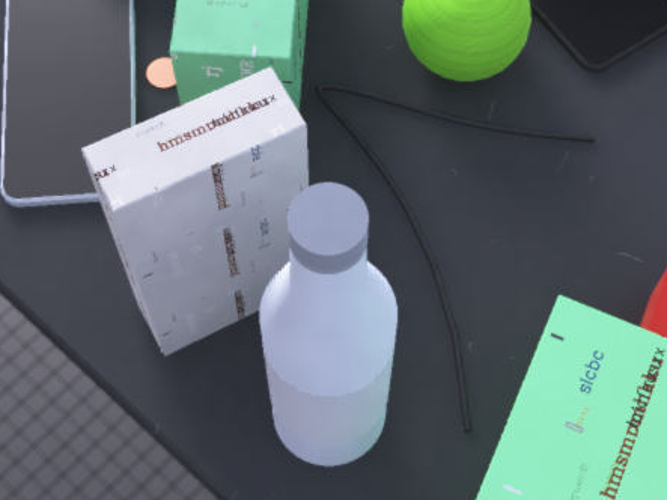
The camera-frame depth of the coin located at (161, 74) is 756 mm.
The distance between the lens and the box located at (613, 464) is 600 mm.
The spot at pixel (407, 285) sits 700 mm from the camera.
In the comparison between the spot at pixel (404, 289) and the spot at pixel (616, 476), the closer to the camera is the spot at pixel (616, 476).
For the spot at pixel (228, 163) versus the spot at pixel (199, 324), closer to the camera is the spot at pixel (228, 163).
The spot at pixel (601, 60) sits 754 mm from the camera.
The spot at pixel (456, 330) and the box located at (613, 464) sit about 124 mm from each other.
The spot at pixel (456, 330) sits 685 mm from the camera.
